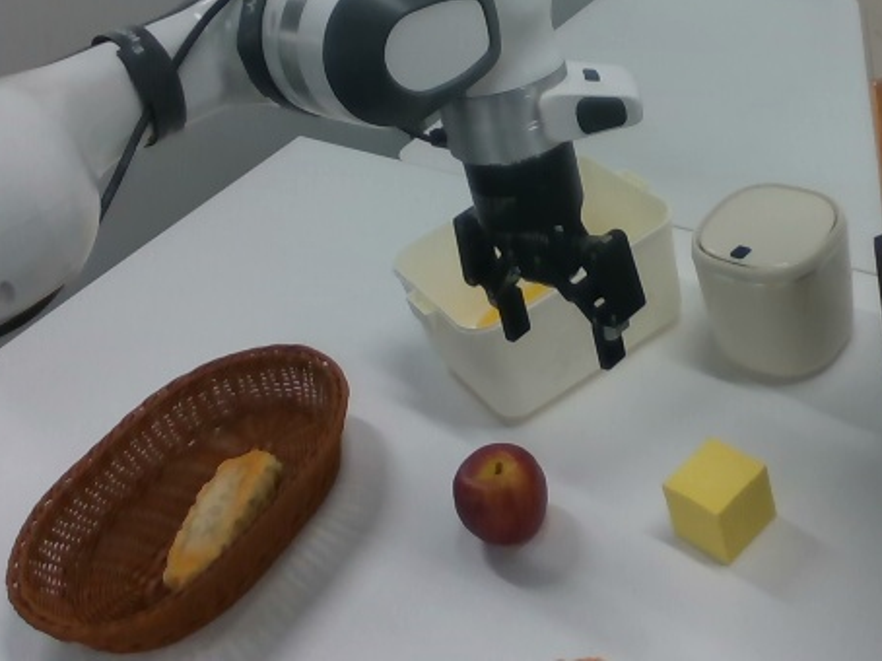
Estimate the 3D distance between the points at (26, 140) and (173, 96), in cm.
16.2
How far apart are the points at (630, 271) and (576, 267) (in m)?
0.042
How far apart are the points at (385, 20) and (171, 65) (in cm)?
14.0
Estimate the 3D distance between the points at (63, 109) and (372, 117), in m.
0.160
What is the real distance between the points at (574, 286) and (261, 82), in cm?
24.3
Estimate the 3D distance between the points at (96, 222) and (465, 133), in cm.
24.4
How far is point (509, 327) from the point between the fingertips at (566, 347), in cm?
4.7
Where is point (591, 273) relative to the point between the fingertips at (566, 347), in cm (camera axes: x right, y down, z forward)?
1.8, -5.6, -4.1
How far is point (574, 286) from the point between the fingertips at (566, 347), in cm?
7.8
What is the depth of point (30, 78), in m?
0.588
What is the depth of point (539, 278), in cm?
81.8
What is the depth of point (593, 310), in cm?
79.3
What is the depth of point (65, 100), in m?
0.595
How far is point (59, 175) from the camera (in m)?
0.532
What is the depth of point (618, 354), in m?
0.811
